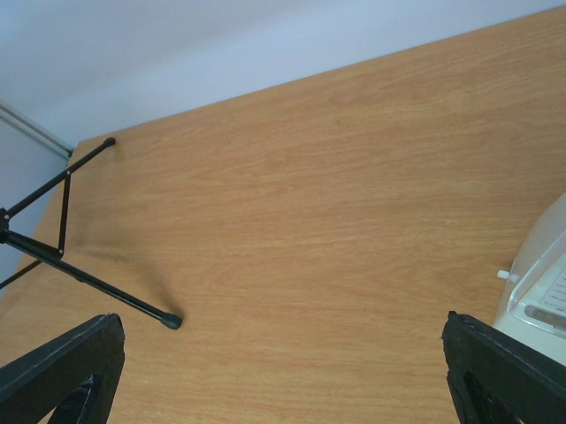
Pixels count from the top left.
Q: I want the one farther from the camera, the point at (418, 245) or the point at (187, 64).
A) the point at (418, 245) B) the point at (187, 64)
A: B) the point at (187, 64)
Q: Say the depth of the point at (143, 162).
A) 287 mm B) 449 mm C) 702 mm
A: C) 702 mm
Q: What's the distance from my viewpoint to the point at (151, 90)?
A) 215 mm B) 384 mm C) 684 mm
A: C) 684 mm
Q: What depth would a depth sensor at the camera report for the point at (309, 282)?
A) 417 mm B) 232 mm C) 748 mm
A: A) 417 mm
